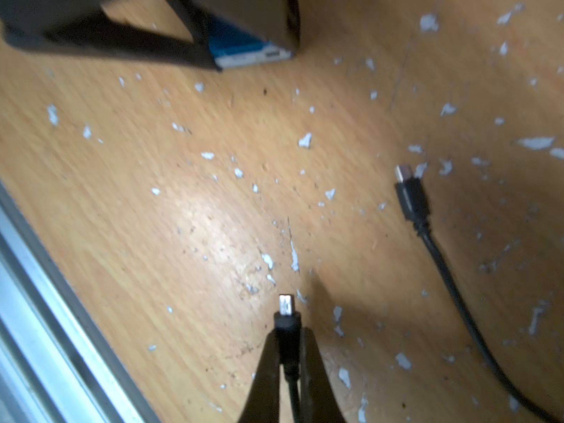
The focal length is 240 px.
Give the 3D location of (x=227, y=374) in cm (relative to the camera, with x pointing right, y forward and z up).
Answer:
(-2.9, 12.8, -8.2)

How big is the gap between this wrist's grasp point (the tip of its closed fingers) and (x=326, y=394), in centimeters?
3.6

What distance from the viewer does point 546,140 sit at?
109 mm

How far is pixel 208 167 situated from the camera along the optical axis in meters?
0.13

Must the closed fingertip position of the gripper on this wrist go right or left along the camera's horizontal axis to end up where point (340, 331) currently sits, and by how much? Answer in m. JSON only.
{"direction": "right", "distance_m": 0.029}

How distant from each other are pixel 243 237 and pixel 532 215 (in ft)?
0.46

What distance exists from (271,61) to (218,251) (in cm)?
9.9

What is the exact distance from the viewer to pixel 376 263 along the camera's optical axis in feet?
0.39

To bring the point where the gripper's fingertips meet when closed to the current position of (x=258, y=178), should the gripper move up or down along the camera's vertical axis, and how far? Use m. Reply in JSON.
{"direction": "up", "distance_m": 0.066}

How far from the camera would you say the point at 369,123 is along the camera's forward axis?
11.9 cm

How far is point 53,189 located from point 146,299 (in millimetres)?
86

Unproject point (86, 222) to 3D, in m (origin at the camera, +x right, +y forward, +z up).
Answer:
(-0.116, 0.140, -0.006)

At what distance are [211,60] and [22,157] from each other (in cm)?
13.5

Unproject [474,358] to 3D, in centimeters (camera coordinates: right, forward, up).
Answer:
(9.1, 11.2, -6.5)

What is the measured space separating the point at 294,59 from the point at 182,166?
0.266 ft

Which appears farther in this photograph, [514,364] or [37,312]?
[37,312]

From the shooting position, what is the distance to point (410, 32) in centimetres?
11.7

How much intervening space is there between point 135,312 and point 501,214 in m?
0.20

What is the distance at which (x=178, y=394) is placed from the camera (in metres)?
0.13

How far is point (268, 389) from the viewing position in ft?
0.22

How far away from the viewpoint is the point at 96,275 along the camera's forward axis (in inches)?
5.48

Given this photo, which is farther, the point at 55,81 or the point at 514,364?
the point at 55,81

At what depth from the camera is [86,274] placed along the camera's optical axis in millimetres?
140

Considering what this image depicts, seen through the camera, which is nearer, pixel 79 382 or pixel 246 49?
pixel 246 49

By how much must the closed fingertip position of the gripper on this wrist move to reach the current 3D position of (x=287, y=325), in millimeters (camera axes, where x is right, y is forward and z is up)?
(2, -2, 8)
